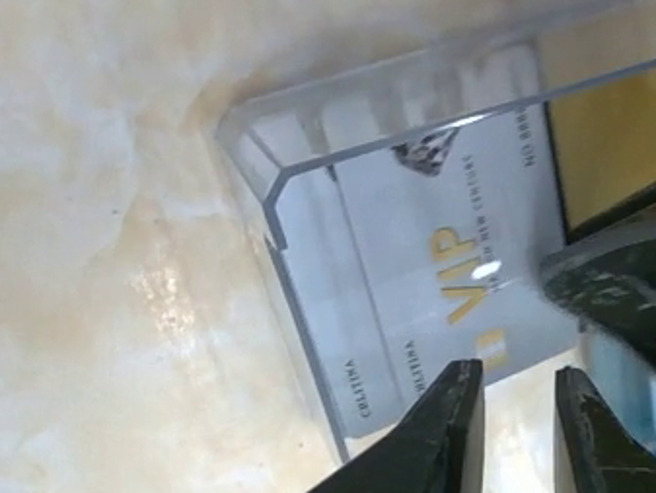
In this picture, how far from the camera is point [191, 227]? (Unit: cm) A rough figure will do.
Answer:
It's 21 cm away.
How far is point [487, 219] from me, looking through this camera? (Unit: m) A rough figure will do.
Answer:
Roughly 0.21 m from the viewpoint.
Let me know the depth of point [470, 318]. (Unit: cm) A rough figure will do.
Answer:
The depth is 22 cm.
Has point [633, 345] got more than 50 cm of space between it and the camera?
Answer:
no
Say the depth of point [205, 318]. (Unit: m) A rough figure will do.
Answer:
It's roughly 0.21 m from the lens.
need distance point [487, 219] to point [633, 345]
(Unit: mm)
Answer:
Best guess: 48 mm.
